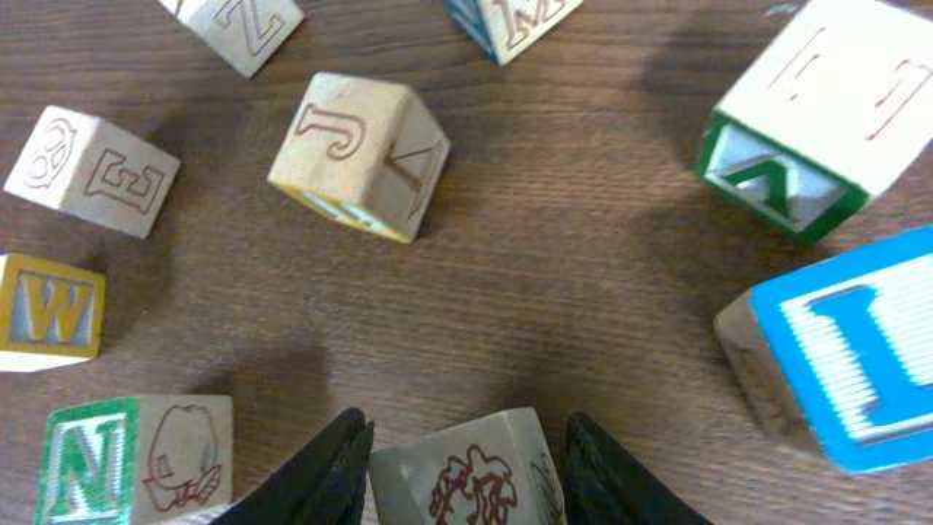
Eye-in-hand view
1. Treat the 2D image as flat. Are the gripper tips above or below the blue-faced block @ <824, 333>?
Below
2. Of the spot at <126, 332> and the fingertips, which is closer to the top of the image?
The spot at <126, 332>
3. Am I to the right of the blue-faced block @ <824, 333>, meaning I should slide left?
Nope
